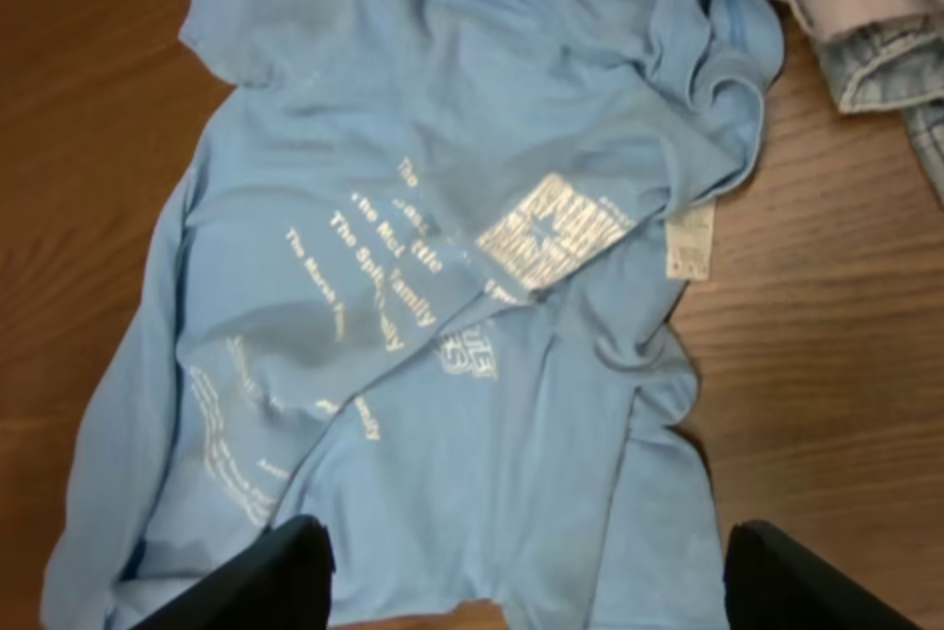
### Would the white tag at (689, 227) be on the left or right hand side of a person looking over the camera's shoulder?
right

### If the white tag at (689, 227) slid a bit leftward in the camera's view, would the room between it and the gripper become smaller or larger?
smaller

